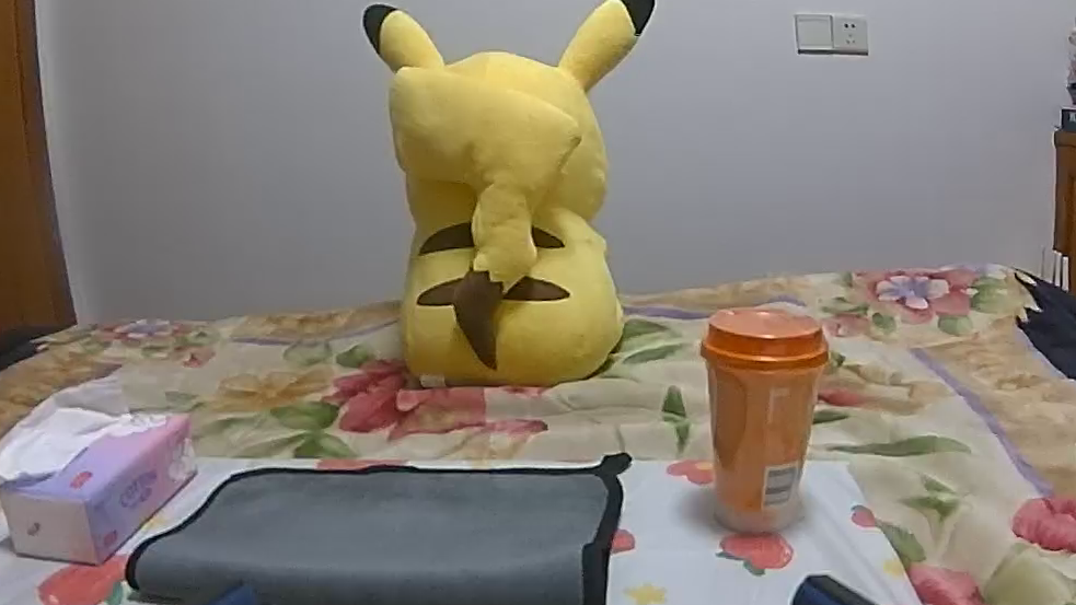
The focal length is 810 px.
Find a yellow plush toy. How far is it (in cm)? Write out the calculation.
Pixel: (509, 295)
Edges: (513, 54), (540, 385)
Apparent span = √((540 − 513)² + (385 − 54)²) = 332 px
Physical span ≈ 35.4 cm
Distance from the camera = focal length × physical span ÷ apparent span = 810 × 35.4 ÷ 332 = 86.4 cm
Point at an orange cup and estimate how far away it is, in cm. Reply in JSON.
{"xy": [764, 355], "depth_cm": 46.8}
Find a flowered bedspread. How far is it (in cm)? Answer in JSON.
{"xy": [1031, 513], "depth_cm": 52.2}
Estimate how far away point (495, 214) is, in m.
0.77
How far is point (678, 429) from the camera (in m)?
0.71
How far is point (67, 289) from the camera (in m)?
1.91
